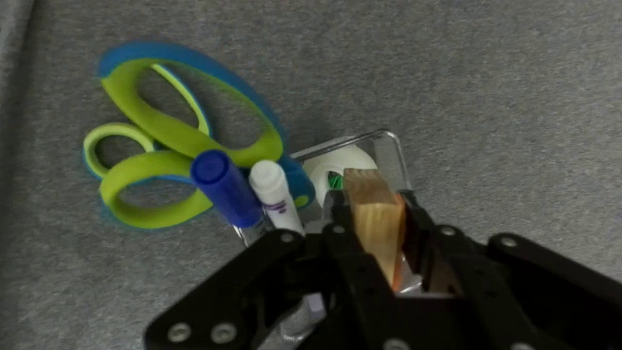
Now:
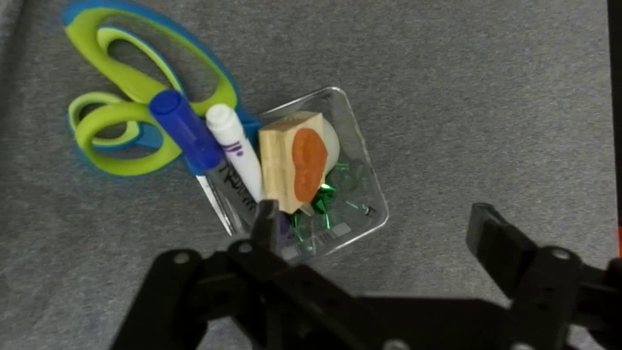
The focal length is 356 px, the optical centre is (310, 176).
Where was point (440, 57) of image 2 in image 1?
[487, 61]
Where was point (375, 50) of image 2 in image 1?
[415, 57]
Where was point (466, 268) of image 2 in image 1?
hidden
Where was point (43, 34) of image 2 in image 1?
[50, 61]
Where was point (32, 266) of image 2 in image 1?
[57, 309]
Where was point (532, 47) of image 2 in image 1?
[588, 44]
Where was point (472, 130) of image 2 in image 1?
[518, 140]
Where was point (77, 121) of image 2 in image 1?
[93, 156]
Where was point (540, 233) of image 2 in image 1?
[587, 245]
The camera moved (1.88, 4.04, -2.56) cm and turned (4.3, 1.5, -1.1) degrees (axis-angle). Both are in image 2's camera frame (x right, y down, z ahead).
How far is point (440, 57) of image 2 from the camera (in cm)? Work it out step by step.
Same point in image 1: (487, 61)
Lens distortion: small
Corrected for the turn = (487, 61) rotated by (-4.3, -1.5, 1.1) degrees = (474, 94)
Shift in y = 94 - 57 = 37 px
Pixels from centre = 94 - 176 = -82 px
Depth = (focal length * move down - pixels from centre * move ahead) / shift = (356 * 4.04 - (-82) * (-2.56)) / 37 = (1438.24 - 209.92) / 37 = 1228.32 / 37 = 33.2 cm
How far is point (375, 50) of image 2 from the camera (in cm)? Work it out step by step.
Same point in image 1: (415, 57)
Lens distortion: small
Corrected for the turn = (415, 57) rotated by (-4.3, -1.5, 1.1) degrees = (405, 89)
Shift in y = 89 - 50 = 39 px
Pixels from centre = 89 - 176 = -87 px
Depth = (focal length * move down - pixels from centre * move ahead) / shift = (356 * 4.04 - (-87) * (-2.56)) / 39 = (1438.24 - 222.72) / 39 = 1215.52 / 39 = 31.2 cm
